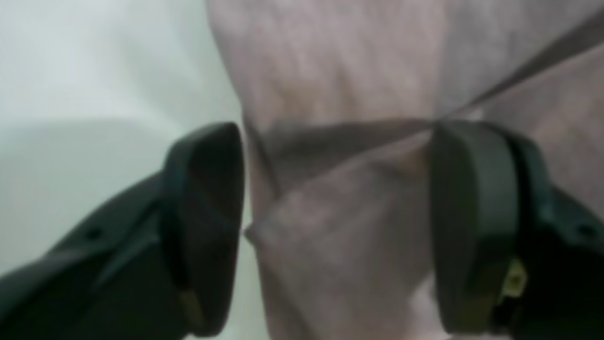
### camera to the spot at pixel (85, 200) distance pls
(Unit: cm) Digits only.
18.5

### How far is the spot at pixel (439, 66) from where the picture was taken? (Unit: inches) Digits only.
5.1

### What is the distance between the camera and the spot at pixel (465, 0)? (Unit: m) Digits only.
0.126

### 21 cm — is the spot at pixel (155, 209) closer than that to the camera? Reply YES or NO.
YES

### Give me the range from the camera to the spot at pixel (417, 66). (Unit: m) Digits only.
0.129

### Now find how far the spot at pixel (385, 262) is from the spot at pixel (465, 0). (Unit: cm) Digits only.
7.1

